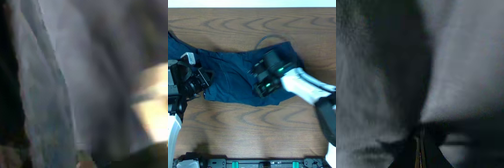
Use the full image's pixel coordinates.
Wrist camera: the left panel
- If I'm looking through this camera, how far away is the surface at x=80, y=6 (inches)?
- About 14.2in.
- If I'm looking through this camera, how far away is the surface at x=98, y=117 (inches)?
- About 14.5in.
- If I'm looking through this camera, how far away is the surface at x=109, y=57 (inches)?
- About 15.1in.
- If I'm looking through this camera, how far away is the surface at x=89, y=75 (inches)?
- About 14.3in.
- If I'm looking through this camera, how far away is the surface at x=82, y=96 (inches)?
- About 14.0in.
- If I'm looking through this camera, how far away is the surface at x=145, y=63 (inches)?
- About 16.8in.
